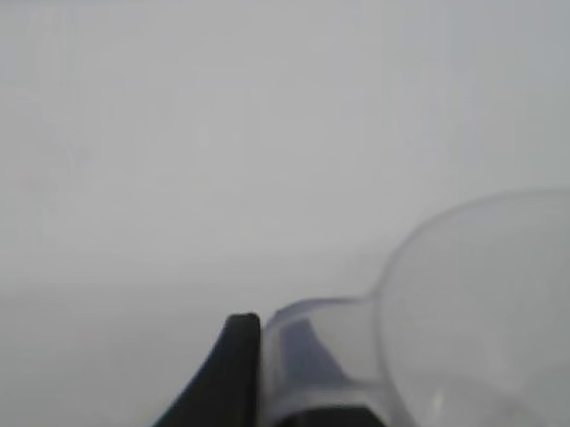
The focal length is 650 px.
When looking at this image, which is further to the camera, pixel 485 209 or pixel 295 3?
pixel 295 3

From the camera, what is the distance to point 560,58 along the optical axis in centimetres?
29.4

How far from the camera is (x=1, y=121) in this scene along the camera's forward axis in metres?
0.255

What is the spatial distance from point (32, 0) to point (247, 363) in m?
0.285

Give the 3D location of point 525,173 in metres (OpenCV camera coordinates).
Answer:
(0.088, -0.015, 0.241)

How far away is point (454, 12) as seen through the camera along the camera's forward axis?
323 millimetres

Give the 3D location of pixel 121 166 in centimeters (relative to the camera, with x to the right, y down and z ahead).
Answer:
(-6.0, -1.7, 23.7)

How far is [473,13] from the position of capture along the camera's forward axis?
0.323 meters

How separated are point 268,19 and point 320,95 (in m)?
0.067

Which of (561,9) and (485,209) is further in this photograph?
(561,9)

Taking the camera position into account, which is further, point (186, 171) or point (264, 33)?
point (264, 33)

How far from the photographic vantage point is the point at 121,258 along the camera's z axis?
8.09 inches

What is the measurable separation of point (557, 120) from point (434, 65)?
58mm

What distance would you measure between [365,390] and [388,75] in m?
0.149

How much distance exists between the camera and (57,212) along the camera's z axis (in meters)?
0.220

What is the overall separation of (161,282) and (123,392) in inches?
1.46

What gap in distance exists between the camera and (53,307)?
7.54 inches

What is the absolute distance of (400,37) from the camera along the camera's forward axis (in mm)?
306

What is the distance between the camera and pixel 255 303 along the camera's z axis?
7.62 inches

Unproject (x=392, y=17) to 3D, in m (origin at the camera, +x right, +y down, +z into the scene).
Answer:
(0.052, -0.096, 0.319)

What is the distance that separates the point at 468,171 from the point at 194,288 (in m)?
0.110
